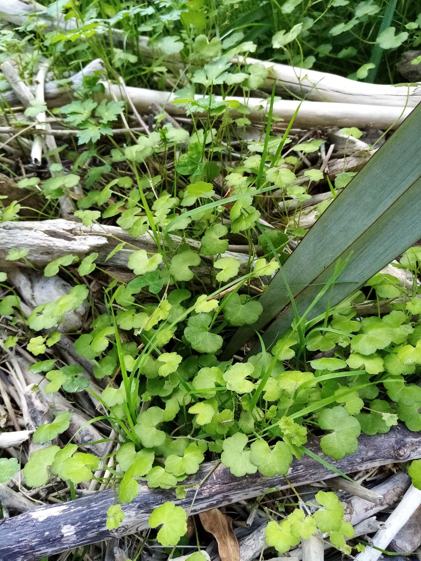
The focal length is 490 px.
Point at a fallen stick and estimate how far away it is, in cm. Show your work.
Pixel: (281, 109)
Edge pixels: (101, 95), (404, 118)
Span in pixels = sqrt((404 - 101)**2 + (118 - 95)**2) = 304 px
Actual span ~ 47.0 cm
Depth = focal length * actual span / span in pixels = 490 * 47.0 / 304 = 75.8 cm
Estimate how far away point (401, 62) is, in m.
0.80
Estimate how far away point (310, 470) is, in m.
0.52
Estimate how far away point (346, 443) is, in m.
0.49
